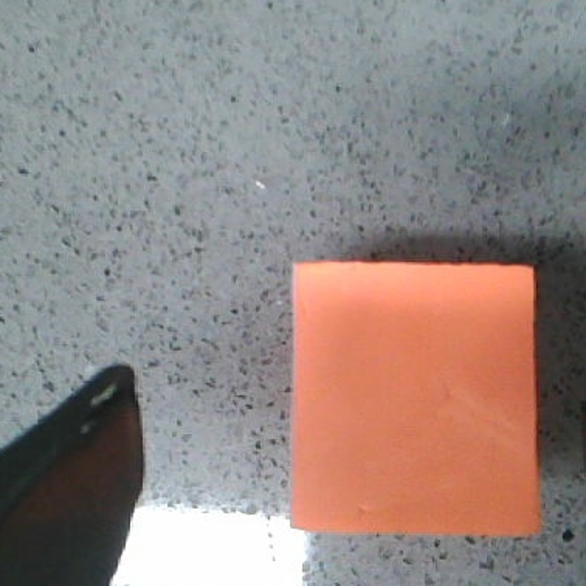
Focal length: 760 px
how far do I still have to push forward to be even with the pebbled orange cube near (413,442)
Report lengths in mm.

That'd be 49mm.

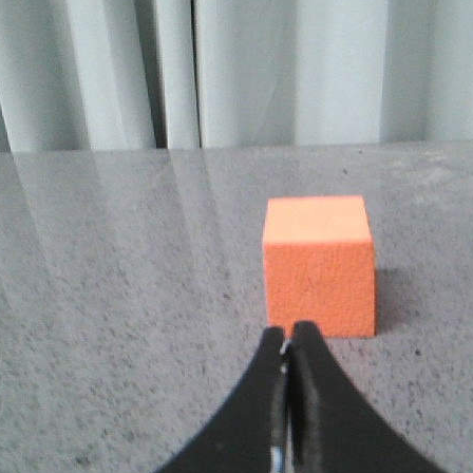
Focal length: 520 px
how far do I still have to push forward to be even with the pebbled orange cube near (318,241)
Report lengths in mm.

That'd be 151mm.

